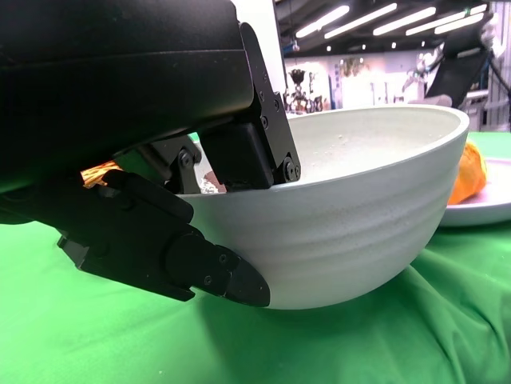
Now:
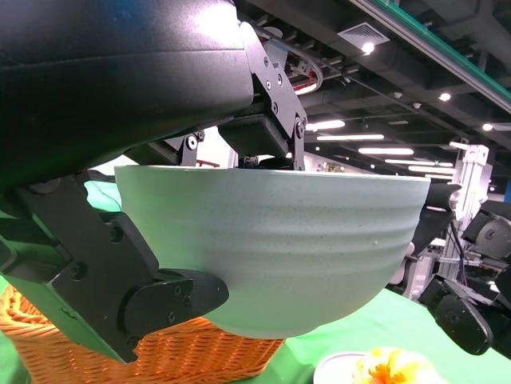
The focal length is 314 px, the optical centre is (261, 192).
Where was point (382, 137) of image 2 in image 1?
[396, 6]
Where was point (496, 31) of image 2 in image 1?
out of view
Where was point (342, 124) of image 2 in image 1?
[347, 9]
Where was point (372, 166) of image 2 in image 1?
[393, 44]
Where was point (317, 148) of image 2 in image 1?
[328, 48]
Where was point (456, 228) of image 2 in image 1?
[497, 67]
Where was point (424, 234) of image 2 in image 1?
[461, 85]
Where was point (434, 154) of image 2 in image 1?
[461, 2]
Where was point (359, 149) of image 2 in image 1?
[374, 30]
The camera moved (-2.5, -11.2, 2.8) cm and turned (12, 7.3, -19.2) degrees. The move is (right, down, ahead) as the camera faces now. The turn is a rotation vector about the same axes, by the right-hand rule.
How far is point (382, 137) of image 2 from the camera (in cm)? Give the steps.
Match in image 1: (396, 6)
Lens distortion: small
With the camera's turn undone = (396, 6) rotated by (-12, -7.3, 19.2) degrees = (379, 132)
Disparity in y = 132 − 137 = -5 px, too small to triangulate
Depth by eye ≈ 524.9 cm
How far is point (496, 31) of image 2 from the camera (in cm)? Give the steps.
Match in image 1: out of view, so can't triangulate
Depth by eye ≈ 277.2 cm
